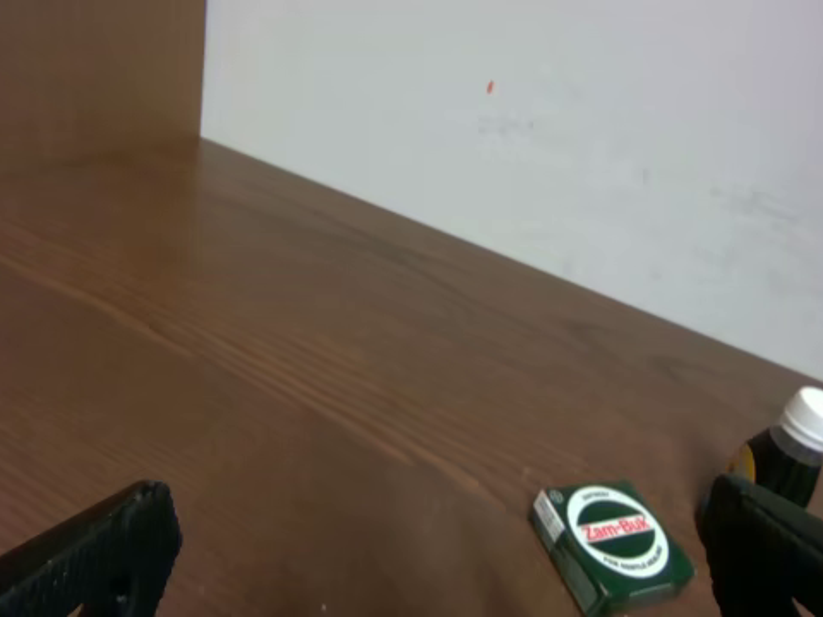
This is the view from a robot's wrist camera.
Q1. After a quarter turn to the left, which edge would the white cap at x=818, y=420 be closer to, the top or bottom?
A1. Top

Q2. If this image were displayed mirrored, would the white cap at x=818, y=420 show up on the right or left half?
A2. Left

